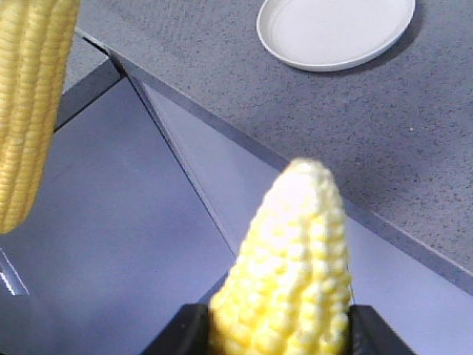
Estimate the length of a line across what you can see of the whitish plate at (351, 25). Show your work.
Actual span ≈ 19.3 cm
Edges: (256, 25), (409, 25)
Span in pixels = 409 - 256 = 153 px
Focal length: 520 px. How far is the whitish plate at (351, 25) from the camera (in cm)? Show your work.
Depth = focal length · actual span / span in pixels = 520 · 19.3 / 153 = 65.6 cm
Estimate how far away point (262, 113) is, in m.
0.622
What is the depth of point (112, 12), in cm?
78.7
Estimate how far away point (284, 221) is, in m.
0.108
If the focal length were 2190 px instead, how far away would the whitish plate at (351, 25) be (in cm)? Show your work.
Depth = focal length · actual span / span in pixels = 2190 · 19.3 / 153 = 276.3 cm
